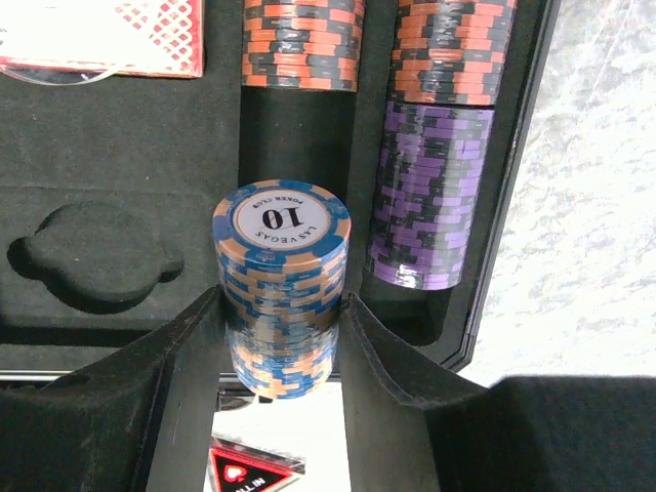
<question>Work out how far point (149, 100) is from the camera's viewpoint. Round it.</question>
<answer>approximately 6in</answer>
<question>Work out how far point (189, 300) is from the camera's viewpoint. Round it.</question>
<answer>approximately 7in</answer>
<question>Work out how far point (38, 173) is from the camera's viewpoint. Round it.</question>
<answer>approximately 6in</answer>
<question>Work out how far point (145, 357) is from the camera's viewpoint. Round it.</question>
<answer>approximately 3in</answer>
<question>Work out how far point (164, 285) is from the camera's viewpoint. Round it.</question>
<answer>approximately 7in</answer>
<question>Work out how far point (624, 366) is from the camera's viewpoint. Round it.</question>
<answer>approximately 12in</answer>
